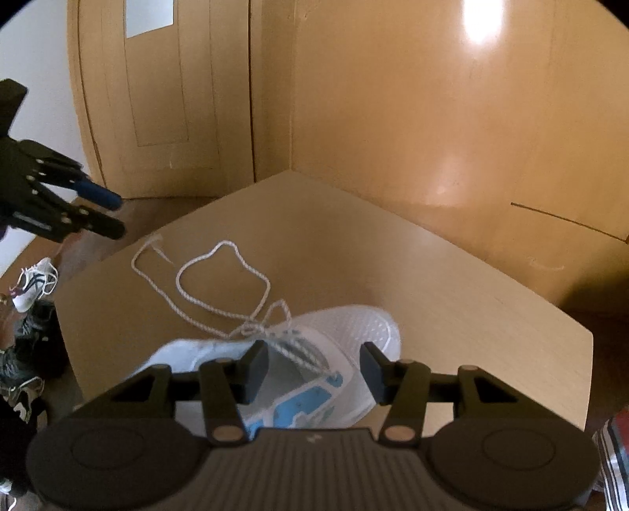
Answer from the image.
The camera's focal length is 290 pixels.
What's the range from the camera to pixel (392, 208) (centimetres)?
48.3
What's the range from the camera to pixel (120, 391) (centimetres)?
6.6
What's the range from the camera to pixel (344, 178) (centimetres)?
49.9
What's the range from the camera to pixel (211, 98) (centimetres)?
76.5
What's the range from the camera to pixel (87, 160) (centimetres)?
95.0
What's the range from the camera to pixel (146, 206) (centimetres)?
109.9
